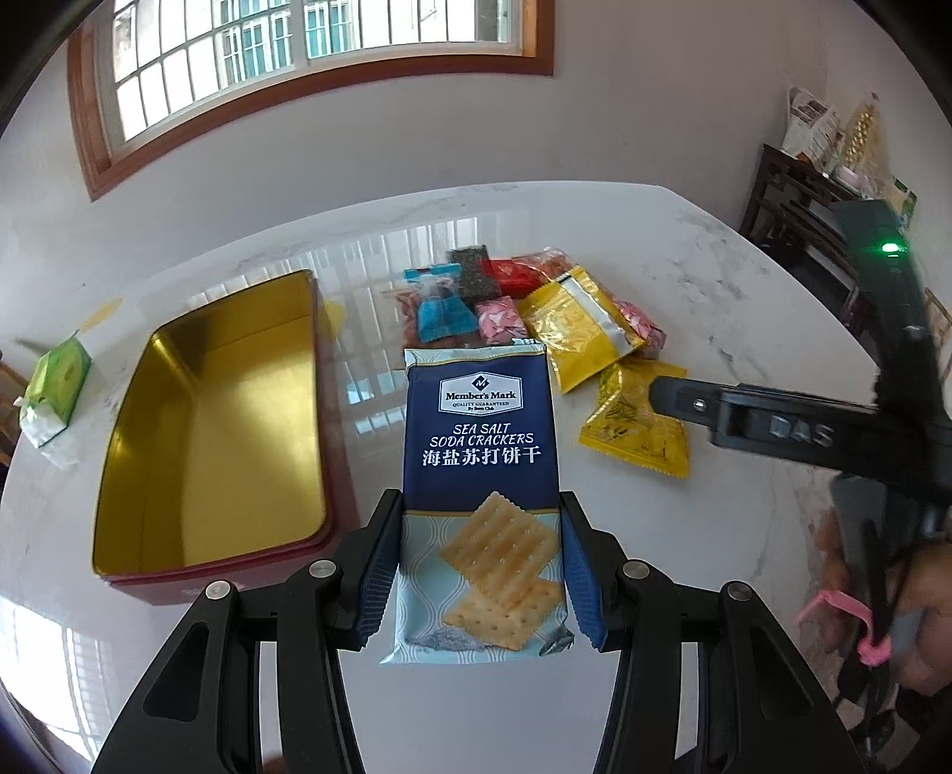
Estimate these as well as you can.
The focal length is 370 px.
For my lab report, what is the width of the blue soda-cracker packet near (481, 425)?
Just about 4.8 cm.
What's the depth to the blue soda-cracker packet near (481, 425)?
About 12.5 cm from the camera.
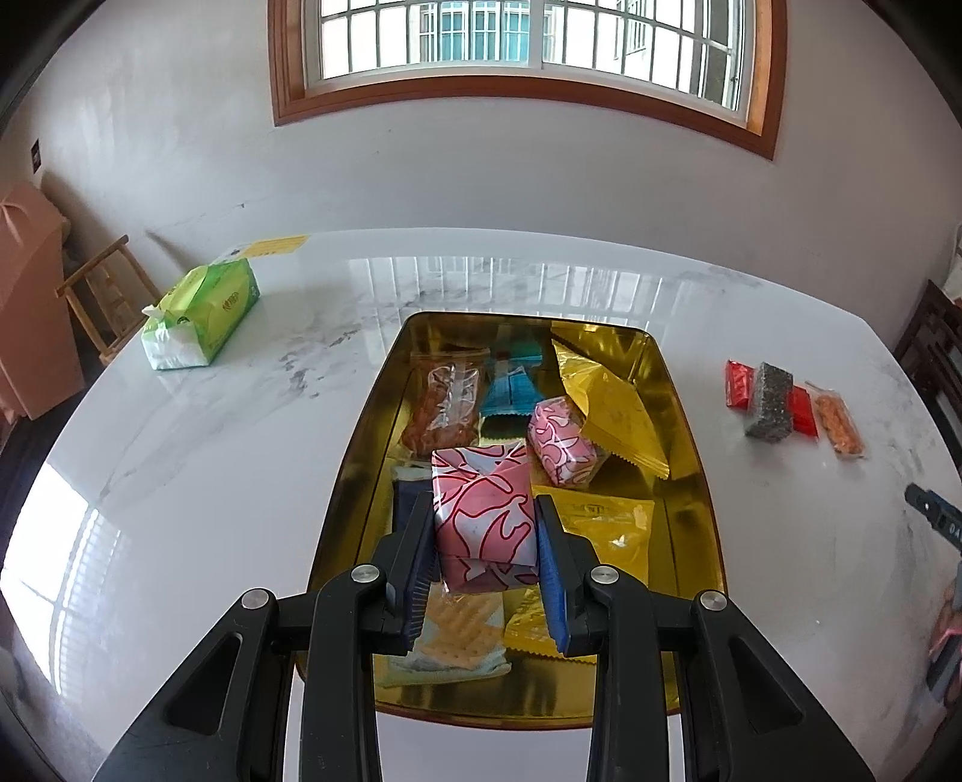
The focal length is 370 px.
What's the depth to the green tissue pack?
About 28.0 cm from the camera.
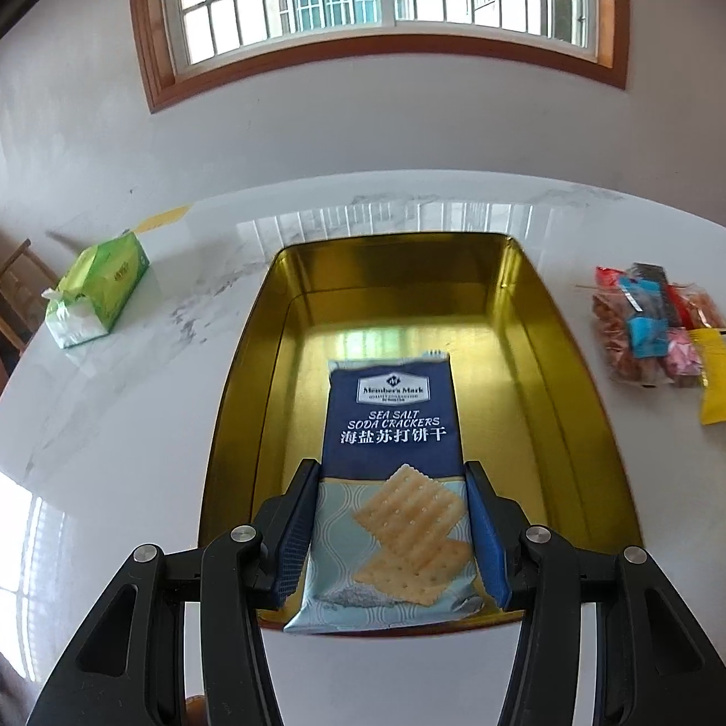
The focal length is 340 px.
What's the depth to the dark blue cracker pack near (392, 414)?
About 12.3 cm from the camera.
